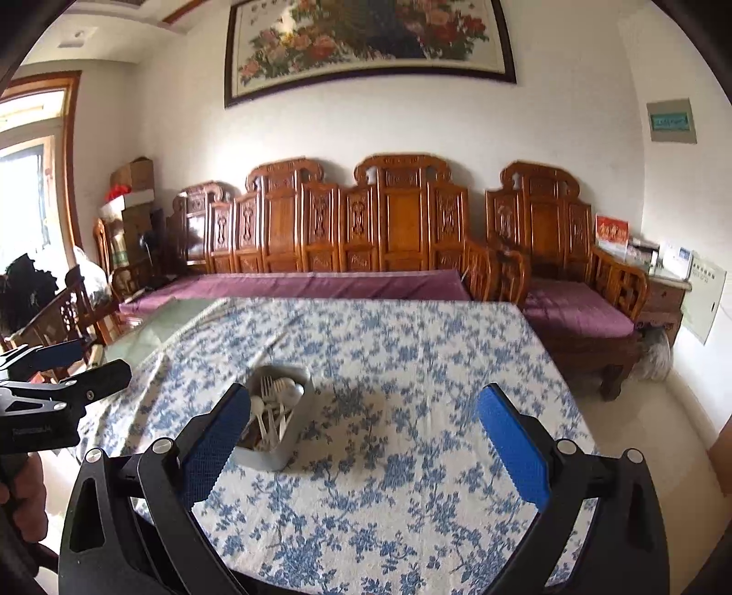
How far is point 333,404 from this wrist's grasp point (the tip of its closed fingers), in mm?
408

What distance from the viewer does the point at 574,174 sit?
3.862 feet

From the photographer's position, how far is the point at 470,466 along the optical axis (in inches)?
14.10

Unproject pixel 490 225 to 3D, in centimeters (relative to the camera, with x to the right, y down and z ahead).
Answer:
(67.7, -45.0, 136.1)

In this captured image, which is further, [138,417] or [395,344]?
[395,344]

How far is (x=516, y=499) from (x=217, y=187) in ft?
6.769

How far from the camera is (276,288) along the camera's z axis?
1.374 m

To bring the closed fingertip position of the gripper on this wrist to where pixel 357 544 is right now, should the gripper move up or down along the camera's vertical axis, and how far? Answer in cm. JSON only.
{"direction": "down", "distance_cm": 25.8}

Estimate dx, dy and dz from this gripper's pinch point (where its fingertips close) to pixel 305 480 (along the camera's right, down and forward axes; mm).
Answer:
(-89, 216, 226)

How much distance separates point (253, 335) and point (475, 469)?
639 millimetres

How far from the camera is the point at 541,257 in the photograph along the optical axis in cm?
131.9

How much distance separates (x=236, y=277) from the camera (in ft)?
5.206

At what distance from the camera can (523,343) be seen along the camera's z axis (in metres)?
0.637

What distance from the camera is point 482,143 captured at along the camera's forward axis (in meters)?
1.260

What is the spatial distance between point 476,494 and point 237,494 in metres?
0.348

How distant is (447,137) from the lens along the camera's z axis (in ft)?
4.222

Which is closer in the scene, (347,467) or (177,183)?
(347,467)

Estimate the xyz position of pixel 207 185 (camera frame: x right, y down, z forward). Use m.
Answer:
(-1.076, -0.849, 1.579)

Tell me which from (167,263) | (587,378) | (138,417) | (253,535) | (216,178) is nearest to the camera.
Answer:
(253,535)

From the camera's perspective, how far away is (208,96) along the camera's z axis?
52.29 inches

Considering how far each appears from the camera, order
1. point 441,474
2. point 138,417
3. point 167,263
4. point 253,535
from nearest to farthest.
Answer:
1. point 253,535
2. point 441,474
3. point 138,417
4. point 167,263

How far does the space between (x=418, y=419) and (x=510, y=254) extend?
2.575 ft

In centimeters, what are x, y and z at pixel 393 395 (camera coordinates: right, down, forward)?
(5.5, 16.4, 52.0)

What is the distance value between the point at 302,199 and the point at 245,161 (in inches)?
20.43

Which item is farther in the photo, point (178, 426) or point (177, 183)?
point (177, 183)

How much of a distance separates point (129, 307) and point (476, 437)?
185.9 centimetres

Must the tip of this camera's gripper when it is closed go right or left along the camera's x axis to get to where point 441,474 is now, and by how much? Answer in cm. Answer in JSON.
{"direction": "right", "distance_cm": 11.2}
